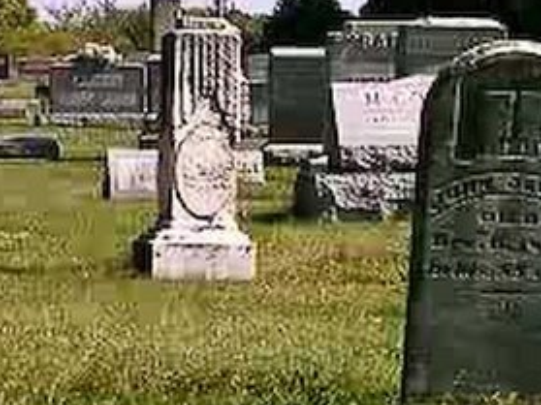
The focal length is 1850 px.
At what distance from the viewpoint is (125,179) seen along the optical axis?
18363mm

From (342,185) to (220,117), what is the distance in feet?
10.8

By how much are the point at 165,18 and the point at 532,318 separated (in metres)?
21.2

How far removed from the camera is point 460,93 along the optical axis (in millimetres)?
7426

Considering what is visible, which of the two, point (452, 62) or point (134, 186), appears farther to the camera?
point (134, 186)

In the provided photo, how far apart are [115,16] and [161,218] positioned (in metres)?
36.9

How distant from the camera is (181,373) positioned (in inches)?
314

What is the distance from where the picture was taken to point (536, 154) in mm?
7455

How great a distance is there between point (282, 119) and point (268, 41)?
28940mm

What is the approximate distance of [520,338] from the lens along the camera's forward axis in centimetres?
740

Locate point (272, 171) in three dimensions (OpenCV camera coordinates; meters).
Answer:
(0.02, -0.37, 21.97)

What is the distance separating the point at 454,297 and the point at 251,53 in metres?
37.2

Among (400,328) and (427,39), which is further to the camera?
(427,39)

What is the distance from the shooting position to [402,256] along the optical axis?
1333 centimetres

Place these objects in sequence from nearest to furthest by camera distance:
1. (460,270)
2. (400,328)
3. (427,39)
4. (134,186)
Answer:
(460,270) < (400,328) < (134,186) < (427,39)

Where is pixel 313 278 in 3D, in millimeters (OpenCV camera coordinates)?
(287, 510, 12505)

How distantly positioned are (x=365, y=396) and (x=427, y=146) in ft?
3.44

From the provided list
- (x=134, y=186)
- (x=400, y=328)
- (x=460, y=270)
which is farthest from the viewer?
(x=134, y=186)

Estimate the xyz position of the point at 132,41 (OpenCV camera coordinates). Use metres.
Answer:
(-3.63, -4.24, 48.53)

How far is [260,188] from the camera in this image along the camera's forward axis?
19497 millimetres

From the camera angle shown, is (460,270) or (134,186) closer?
(460,270)

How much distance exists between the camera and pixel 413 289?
7.37 meters

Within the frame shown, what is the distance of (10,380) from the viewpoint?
7.83 metres
